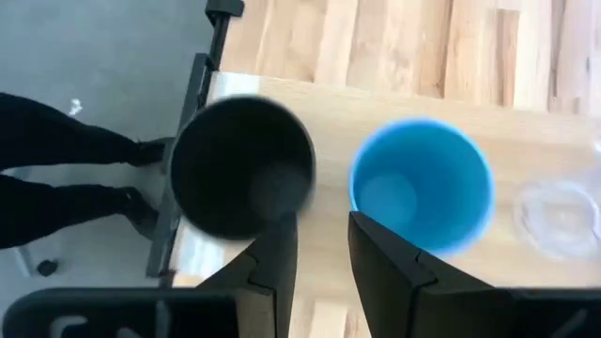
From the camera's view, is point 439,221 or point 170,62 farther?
point 170,62

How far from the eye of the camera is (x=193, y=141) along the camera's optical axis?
0.578 ft

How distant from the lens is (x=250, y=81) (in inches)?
11.95

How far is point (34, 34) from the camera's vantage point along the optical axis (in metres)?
1.47

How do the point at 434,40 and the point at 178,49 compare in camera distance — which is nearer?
the point at 434,40

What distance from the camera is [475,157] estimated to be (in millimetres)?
171

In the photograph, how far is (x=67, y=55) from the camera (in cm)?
142.4

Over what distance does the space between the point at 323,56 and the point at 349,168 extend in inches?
9.75

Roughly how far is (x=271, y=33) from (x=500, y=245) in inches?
16.27

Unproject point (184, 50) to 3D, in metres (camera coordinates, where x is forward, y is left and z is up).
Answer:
(1.369, 0.517, 0.545)

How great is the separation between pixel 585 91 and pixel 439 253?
0.43 metres

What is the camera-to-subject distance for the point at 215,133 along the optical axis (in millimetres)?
191

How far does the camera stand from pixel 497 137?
0.890 ft

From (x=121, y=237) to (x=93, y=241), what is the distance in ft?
0.40

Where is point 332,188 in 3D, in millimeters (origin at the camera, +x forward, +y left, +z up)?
(279, -31, -16)

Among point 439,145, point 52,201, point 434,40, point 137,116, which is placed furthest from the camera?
point 137,116

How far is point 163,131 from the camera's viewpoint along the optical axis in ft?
4.28

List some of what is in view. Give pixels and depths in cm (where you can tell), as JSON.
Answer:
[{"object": "blue cup", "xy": [423, 183], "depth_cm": 24.7}, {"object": "clear cup", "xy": [558, 211]}, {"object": "black cup", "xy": [242, 178]}]
